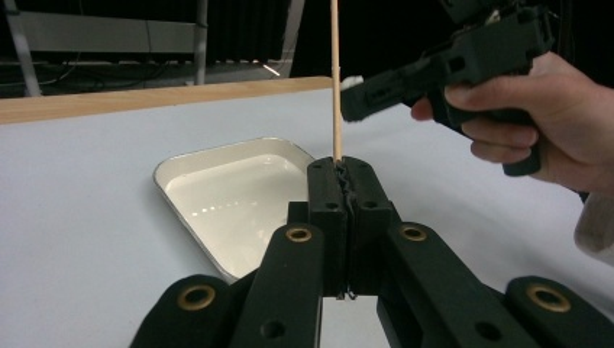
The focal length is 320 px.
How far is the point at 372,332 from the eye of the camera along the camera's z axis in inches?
8.04

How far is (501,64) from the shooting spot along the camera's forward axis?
0.604 ft

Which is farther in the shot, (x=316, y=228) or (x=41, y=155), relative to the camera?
(x=41, y=155)

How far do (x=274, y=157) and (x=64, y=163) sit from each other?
0.188 metres

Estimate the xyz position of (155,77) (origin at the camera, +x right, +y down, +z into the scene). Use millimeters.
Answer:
(-915, -585, 1891)

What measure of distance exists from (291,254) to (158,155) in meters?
0.276

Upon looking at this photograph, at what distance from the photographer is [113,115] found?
34.2 centimetres

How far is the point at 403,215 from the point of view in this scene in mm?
315

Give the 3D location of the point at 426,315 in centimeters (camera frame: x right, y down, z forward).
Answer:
(2.1, 2.4, 5.4)

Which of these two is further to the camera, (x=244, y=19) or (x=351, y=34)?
(x=244, y=19)

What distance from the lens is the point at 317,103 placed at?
19.83 inches

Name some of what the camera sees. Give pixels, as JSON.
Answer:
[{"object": "thin wooden stick", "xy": [336, 80]}]

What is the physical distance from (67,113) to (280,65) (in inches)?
94.82

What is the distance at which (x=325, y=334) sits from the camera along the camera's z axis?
0.644 feet

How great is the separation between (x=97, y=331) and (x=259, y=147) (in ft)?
0.698

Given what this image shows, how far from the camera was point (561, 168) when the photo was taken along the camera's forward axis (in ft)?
0.729

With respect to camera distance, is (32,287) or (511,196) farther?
(511,196)

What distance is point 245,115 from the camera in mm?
413
